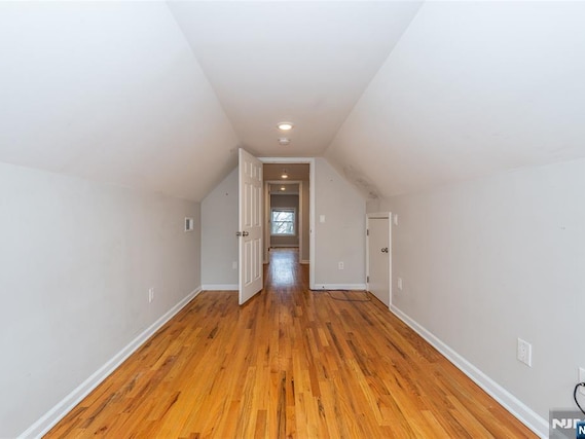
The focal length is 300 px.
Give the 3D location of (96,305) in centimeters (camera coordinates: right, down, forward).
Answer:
(-126, 55, 186)

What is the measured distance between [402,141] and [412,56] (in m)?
0.80

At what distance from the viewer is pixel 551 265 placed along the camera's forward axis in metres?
1.44

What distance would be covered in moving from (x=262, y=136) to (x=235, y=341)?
2101 millimetres

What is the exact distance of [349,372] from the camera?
2.01 m

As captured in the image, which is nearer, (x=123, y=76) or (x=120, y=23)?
(x=120, y=23)

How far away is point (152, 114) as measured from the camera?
5.67 ft

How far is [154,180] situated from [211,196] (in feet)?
6.01

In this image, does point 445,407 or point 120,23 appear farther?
point 445,407

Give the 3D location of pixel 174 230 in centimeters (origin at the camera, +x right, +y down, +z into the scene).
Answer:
(-132, 13, 326)

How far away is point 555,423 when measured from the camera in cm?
139

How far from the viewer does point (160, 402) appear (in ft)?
5.47

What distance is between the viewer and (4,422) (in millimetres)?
1224

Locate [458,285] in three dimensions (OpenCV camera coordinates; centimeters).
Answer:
(119, 47, 215)

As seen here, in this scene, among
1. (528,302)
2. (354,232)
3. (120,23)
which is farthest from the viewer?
(354,232)

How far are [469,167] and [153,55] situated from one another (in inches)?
75.0

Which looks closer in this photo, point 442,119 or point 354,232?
point 442,119

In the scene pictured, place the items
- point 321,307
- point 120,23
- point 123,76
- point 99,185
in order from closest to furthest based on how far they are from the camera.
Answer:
point 120,23 → point 123,76 → point 99,185 → point 321,307

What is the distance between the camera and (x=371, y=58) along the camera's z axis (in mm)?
1674

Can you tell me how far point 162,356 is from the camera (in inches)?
88.1

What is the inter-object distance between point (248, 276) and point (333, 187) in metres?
1.78

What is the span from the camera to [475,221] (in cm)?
197

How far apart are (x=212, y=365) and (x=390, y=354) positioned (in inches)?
52.9
